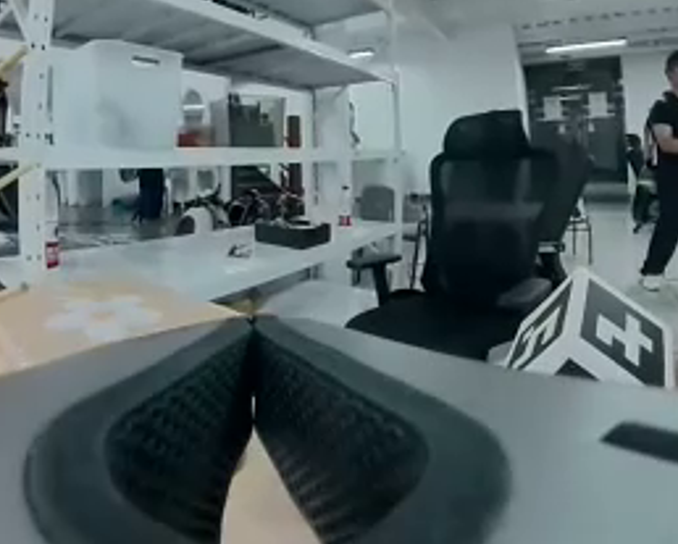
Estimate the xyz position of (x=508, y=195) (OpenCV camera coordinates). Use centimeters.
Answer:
(59.5, -23.5, 137.9)

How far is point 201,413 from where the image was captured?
3.67 inches

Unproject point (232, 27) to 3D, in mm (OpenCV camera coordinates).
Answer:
(-292, -697, 964)

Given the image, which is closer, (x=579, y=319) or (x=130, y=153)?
(x=579, y=319)

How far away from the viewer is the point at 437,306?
1.546m

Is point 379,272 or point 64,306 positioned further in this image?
point 379,272

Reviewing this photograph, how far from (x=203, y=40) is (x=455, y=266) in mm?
1229

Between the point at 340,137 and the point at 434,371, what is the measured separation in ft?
8.082

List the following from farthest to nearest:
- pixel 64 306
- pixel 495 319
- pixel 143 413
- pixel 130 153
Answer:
pixel 495 319 → pixel 130 153 → pixel 64 306 → pixel 143 413

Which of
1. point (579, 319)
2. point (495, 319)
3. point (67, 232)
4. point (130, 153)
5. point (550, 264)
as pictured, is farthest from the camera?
point (67, 232)

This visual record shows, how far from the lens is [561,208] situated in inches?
54.53

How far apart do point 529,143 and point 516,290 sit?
0.511 m

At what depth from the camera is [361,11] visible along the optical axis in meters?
1.914

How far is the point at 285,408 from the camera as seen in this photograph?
0.110 metres

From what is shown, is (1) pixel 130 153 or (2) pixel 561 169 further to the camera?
(2) pixel 561 169

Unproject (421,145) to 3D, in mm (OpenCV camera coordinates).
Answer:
(1136, -1597, 5136)

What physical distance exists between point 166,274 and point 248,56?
3.093ft

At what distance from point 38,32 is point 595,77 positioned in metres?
6.143

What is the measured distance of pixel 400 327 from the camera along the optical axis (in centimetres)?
138.8

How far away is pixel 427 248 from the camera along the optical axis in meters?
1.620

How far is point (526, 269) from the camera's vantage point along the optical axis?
1335 millimetres

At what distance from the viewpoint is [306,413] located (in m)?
0.101

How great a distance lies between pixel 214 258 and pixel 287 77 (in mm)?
1134
